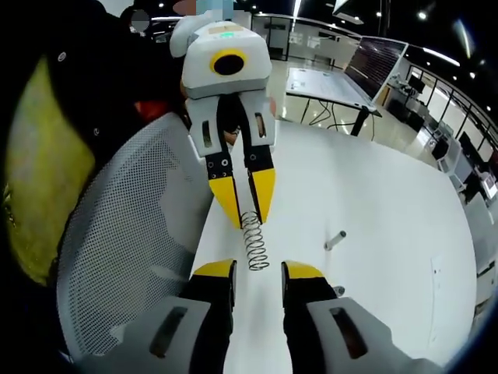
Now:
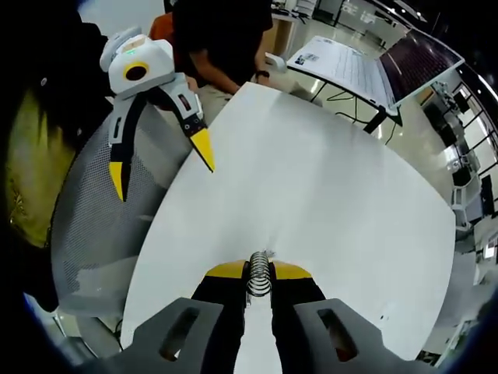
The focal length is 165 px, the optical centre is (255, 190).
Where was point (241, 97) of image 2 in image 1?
hidden
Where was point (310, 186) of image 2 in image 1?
[335, 184]
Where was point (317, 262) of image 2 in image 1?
[369, 241]
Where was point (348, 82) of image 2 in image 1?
[334, 96]
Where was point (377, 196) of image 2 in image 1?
[384, 179]
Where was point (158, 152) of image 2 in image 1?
[190, 178]
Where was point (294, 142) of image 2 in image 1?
[307, 155]
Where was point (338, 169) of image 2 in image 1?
[348, 167]
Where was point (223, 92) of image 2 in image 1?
hidden
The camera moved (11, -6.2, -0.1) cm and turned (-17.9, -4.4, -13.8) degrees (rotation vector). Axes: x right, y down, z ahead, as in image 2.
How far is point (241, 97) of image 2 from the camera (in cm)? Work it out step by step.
Same point in image 1: hidden, so can't triangulate
Estimated depth ≈ 39.3 cm
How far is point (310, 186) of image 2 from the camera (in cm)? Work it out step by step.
Same point in image 1: (335, 184)
Lens distortion: too large to triangulate
Estimated depth ≈ 32.2 cm
